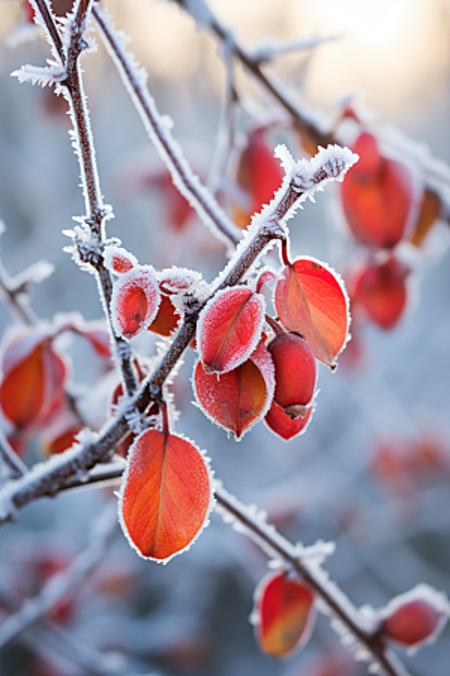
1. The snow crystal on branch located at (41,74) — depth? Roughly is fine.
13 cm
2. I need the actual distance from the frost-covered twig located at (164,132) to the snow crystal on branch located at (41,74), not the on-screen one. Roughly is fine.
4 cm
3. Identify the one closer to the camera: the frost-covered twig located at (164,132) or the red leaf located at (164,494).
the red leaf
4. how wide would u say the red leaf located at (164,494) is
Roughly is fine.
2 cm
